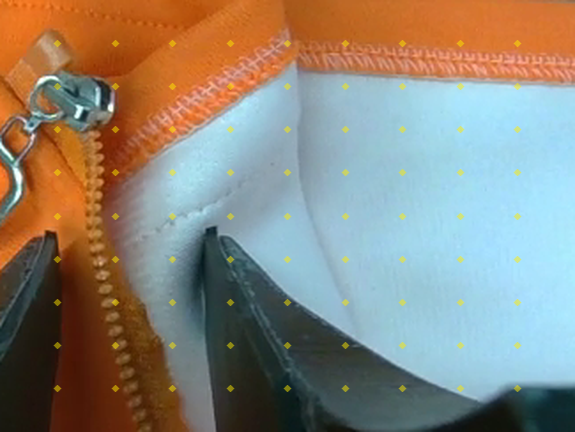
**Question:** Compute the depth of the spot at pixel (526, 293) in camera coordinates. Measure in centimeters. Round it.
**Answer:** 19 cm

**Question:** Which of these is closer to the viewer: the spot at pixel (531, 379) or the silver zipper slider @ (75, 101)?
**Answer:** the silver zipper slider @ (75, 101)

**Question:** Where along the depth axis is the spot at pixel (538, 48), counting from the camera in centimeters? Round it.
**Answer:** 20 cm

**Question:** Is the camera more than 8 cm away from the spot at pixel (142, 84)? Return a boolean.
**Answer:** true

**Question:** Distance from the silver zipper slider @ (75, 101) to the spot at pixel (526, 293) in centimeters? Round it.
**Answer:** 12 cm

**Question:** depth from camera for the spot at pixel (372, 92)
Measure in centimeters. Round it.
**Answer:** 19 cm

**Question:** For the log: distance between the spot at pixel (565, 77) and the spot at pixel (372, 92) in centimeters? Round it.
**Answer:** 5 cm

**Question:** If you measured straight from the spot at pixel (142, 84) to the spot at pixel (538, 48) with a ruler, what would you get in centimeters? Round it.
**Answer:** 10 cm

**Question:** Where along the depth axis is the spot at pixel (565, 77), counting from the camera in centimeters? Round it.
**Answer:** 20 cm

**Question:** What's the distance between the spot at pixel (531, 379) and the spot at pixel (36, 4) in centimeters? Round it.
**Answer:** 14 cm

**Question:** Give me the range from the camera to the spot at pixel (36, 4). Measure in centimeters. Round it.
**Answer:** 17 cm

